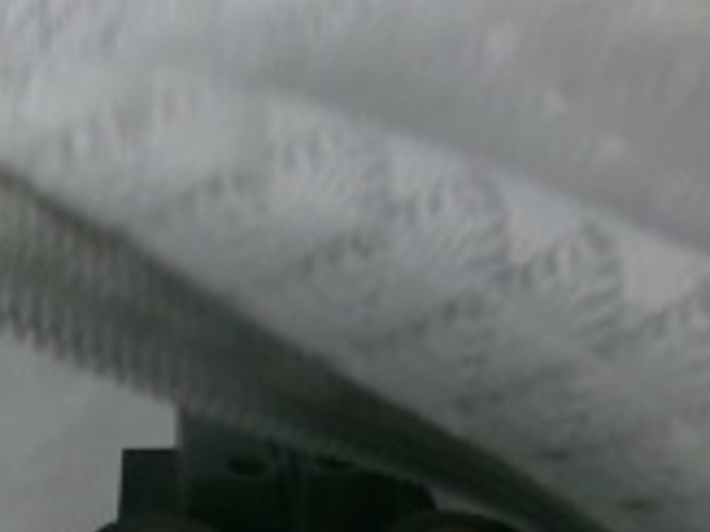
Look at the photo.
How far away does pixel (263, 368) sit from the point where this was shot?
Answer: Looks like 8.2 centimetres.
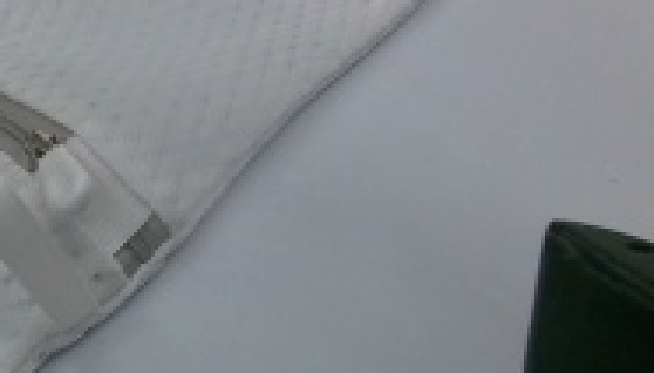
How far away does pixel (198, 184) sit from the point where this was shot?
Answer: Looks like 18.3 centimetres.
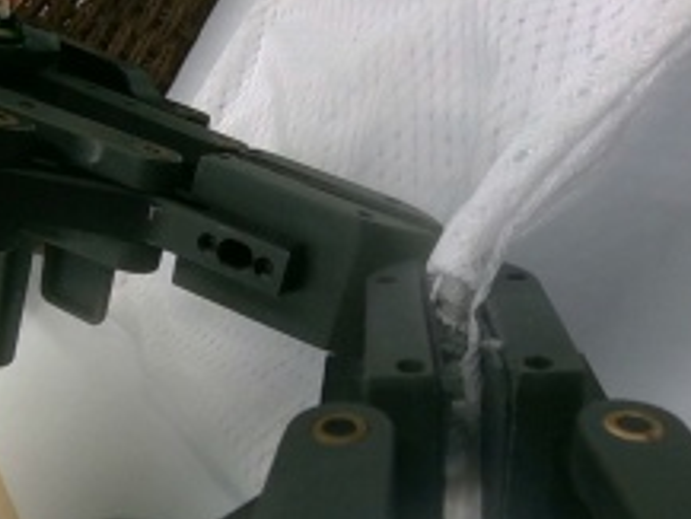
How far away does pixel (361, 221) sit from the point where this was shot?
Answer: Looks like 9.7 centimetres.
